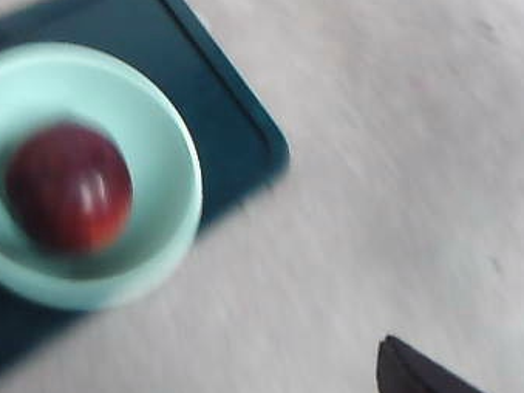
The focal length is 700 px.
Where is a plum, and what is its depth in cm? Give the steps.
Pixel: (68, 189)
Endpoints: (51, 127), (89, 253)
Size in pixels = sqrt((89 - 51)**2 + (253 - 127)**2) = 132 px
True size ~ 6.3 cm
Distance = focal length * true size / size in pixels = 700 * 6.3 / 132 = 33.4 cm
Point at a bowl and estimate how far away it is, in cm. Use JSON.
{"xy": [152, 115], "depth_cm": 35.9}
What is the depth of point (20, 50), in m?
0.401
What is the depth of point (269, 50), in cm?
46.9
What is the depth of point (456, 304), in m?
0.444
